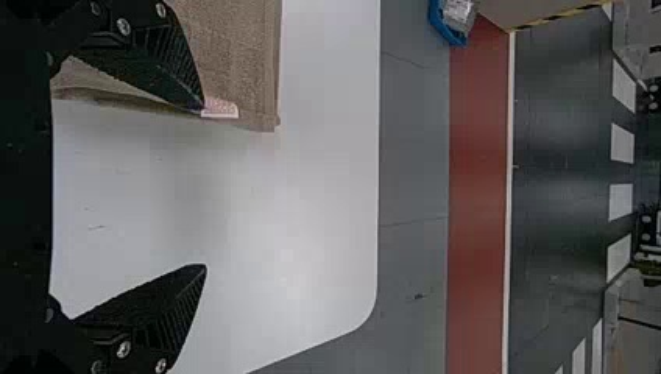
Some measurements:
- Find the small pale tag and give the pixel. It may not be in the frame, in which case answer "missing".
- (220, 108)
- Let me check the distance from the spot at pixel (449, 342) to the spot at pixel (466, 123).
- Somewhere around 4.5 ft.
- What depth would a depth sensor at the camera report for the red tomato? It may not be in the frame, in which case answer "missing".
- missing
